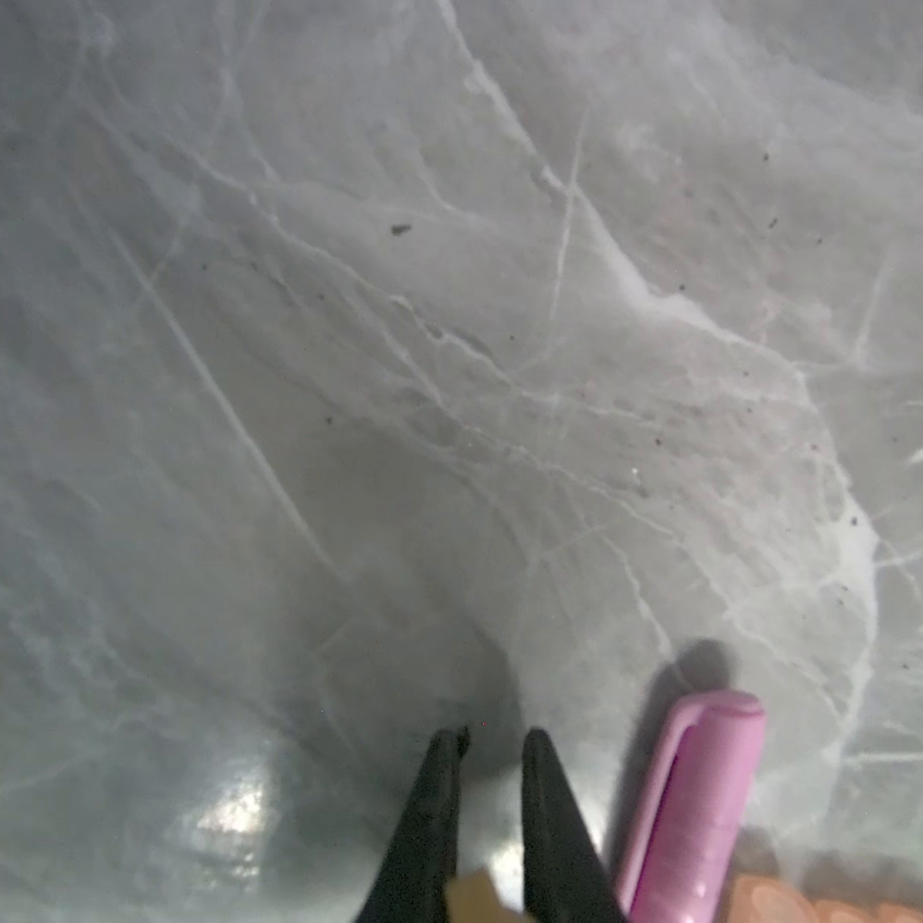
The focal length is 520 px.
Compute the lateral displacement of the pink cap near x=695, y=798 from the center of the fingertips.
right 3.5 centimeters

